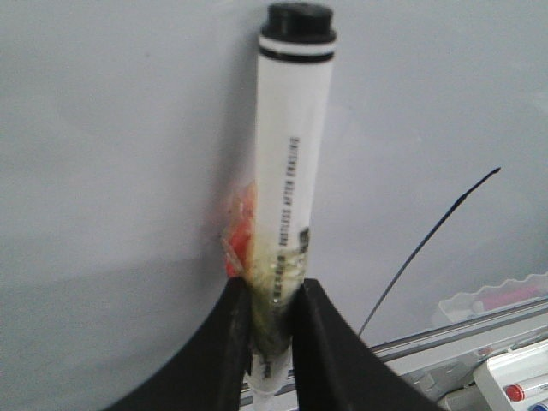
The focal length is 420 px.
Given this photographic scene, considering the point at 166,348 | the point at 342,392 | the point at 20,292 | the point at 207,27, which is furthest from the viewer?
the point at 166,348

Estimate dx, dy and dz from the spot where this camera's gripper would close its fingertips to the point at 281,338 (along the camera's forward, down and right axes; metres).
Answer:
(-0.002, 0.007, 0.002)

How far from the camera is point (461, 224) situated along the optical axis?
19.1cm

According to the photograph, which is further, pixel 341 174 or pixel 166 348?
pixel 166 348

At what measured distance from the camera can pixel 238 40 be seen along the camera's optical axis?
92 mm

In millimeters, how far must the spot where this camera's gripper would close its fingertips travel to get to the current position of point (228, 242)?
22

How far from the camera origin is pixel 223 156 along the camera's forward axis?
0.113 metres

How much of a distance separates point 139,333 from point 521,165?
0.163 metres

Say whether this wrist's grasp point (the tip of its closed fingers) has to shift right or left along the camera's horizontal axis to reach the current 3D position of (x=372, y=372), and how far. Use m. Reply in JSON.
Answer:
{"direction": "right", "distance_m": 0.017}

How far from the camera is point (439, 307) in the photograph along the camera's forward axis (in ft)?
0.842

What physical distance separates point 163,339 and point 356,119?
0.375 ft

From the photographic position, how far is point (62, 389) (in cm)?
16.7

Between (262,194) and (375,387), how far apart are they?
0.156 ft

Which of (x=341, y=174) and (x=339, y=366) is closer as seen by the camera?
(x=339, y=366)

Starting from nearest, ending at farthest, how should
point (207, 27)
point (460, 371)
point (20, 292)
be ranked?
point (207, 27) → point (20, 292) → point (460, 371)

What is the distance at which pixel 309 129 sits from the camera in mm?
91

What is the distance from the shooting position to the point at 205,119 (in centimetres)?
10.3

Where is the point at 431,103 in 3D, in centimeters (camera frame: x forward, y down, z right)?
(12.8, -2.6, 4.7)

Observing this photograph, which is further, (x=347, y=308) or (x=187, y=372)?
(x=347, y=308)

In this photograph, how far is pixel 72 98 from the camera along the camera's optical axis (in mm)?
88

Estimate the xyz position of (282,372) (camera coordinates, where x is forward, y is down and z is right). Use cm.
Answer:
(12.1, 5.2, 0.2)

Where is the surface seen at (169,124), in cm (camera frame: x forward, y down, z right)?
(10.1, -1.5, -2.5)

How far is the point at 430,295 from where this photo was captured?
9.34 inches

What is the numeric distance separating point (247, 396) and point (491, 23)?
203 mm

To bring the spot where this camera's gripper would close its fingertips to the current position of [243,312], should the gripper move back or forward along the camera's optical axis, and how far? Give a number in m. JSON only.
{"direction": "back", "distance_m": 0.024}

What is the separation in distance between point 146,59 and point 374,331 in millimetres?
210
